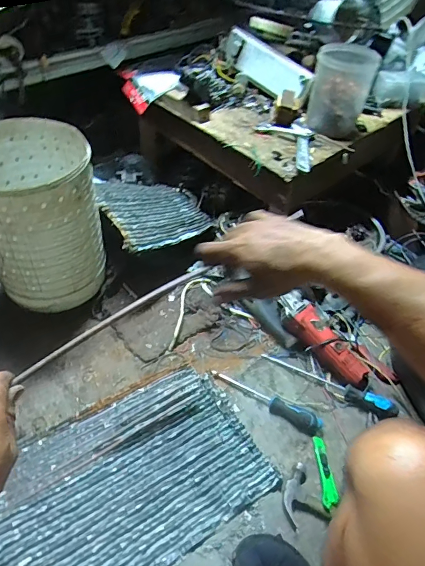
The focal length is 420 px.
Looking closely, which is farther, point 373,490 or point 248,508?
point 248,508

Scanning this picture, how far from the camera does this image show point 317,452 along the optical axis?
838 millimetres

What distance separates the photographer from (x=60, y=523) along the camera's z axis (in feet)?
2.36

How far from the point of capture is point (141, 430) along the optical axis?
83.3 centimetres

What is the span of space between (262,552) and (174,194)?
0.89 metres

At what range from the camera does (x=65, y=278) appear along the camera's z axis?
0.92 m

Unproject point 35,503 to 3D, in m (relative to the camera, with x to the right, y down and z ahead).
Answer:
(-0.312, 0.388, 0.736)

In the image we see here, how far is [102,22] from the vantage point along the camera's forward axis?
1061mm

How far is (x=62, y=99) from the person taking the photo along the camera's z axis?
4.166 feet

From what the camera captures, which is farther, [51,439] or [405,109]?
[405,109]

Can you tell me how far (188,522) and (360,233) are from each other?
81.6cm

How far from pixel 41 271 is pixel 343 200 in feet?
3.35

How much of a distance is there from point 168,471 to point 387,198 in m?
1.04

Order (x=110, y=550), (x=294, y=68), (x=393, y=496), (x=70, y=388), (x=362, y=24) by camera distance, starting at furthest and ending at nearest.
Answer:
(x=362, y=24), (x=294, y=68), (x=70, y=388), (x=110, y=550), (x=393, y=496)

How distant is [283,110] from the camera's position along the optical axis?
107.7 centimetres

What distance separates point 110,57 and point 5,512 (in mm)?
1070

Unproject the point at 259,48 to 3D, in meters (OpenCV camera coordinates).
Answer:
(0.127, -0.628, 1.119)

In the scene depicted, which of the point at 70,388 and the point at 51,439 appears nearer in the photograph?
the point at 51,439

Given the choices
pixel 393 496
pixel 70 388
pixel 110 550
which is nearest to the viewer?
pixel 393 496

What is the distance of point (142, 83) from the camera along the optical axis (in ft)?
3.63

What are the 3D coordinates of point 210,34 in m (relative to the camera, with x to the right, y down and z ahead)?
(-0.005, -0.706, 1.186)

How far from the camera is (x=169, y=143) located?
1358 mm

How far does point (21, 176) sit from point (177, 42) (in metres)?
0.59
